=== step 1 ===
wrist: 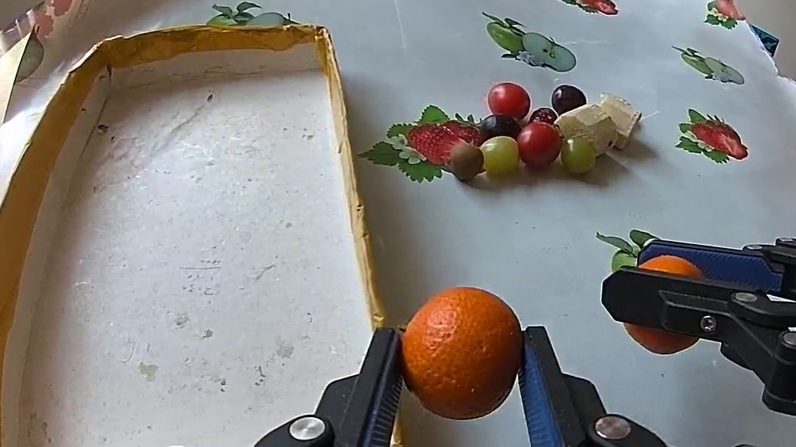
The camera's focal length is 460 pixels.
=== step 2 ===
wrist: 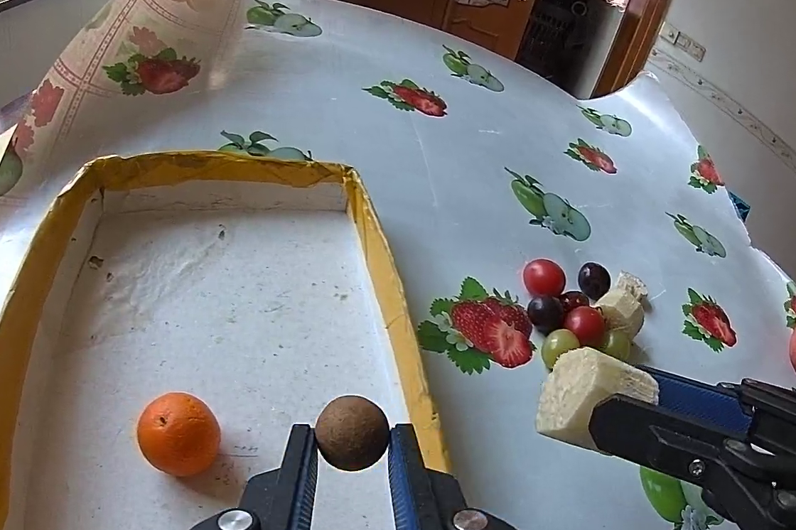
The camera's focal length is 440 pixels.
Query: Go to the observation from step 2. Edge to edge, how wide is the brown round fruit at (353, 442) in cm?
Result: Something like 2.0 cm.
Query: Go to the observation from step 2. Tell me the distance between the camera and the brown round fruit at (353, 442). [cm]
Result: I'd say 11.0 cm.
